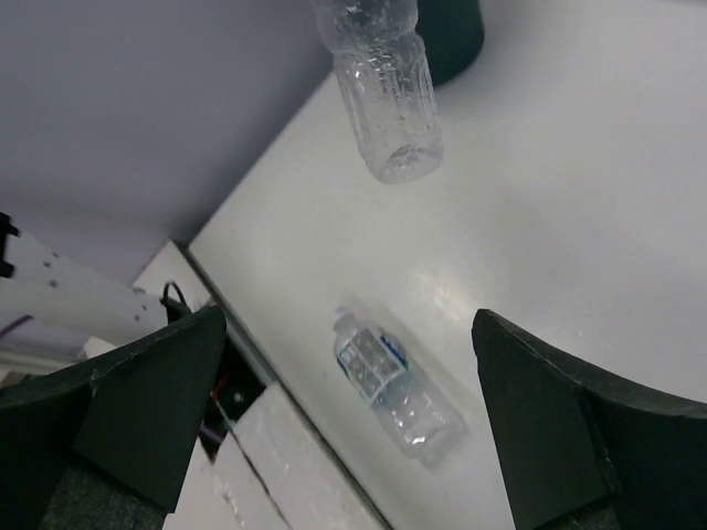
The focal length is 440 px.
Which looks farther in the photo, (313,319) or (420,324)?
(313,319)

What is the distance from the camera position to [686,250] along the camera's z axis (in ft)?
1.375

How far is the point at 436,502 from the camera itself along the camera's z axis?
1.452 ft

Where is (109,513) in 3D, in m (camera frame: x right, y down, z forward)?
(-0.051, 0.050, 0.086)

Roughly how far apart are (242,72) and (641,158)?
620mm

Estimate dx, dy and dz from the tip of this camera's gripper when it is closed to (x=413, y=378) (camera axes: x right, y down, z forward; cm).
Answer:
(5.9, 10.5, 31.2)

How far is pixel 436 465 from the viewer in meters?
0.455

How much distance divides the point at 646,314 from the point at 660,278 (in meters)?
0.038

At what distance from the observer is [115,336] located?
1.579 ft

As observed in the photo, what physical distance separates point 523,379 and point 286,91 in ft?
2.673

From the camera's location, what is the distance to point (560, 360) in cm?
9.6

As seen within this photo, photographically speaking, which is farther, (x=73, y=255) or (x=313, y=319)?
(x=73, y=255)

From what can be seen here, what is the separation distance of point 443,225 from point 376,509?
1.122ft

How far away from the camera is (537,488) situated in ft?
0.303

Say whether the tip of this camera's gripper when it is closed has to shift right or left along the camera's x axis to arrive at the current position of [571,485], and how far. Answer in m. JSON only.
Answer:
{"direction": "right", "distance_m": 0.043}

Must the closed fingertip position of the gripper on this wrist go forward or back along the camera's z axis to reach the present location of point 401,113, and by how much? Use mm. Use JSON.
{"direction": "forward", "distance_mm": 136}

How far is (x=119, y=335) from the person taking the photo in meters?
0.482

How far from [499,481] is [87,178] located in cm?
71.7

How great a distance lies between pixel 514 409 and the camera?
0.107 m

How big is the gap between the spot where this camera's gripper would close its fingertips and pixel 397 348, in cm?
34.5

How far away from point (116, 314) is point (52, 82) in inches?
14.29

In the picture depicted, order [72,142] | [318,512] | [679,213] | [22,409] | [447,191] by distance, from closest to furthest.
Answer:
[22,409], [679,213], [318,512], [447,191], [72,142]

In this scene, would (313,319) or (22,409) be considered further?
(313,319)

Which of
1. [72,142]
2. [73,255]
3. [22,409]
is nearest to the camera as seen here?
[22,409]

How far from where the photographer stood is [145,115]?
685 mm

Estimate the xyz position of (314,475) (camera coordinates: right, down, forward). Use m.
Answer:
(-0.058, 0.254, 0.513)

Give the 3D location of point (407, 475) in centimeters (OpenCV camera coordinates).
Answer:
(4.7, 23.1, 46.6)
